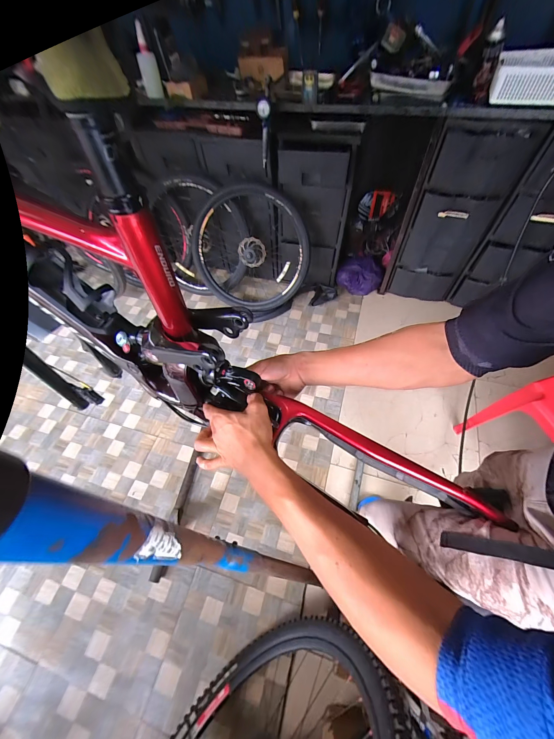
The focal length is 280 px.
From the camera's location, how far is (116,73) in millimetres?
231

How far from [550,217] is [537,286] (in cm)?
130.9

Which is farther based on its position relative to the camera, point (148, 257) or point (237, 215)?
point (237, 215)

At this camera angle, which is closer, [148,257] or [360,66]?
[148,257]

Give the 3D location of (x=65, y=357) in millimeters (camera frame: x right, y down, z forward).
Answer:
(-1239, -72, 1624)

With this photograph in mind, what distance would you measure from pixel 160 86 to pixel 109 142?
1.52 metres

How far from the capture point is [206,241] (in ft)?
5.04

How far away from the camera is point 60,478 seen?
47.00 inches

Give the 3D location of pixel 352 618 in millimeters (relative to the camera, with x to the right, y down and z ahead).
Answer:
(65, 212, 236)

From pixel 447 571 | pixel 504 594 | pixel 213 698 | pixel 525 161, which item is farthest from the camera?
pixel 525 161

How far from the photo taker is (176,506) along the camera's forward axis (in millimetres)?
1098

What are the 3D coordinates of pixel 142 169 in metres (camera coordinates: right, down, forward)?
(-0.708, -1.052, 1.457)

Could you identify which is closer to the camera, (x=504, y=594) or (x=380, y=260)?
(x=504, y=594)

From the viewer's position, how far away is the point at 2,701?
855mm

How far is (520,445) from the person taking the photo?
4.008 ft

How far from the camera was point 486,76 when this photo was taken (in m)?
0.97

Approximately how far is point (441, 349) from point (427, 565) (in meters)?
0.35

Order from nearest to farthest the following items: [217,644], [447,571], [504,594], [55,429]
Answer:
[504,594] → [447,571] → [217,644] → [55,429]

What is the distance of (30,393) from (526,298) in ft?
6.46

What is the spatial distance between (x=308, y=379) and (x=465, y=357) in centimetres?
23.1

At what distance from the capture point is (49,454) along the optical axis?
4.194ft

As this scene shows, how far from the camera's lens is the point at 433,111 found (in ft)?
3.28

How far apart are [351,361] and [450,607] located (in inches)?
11.72
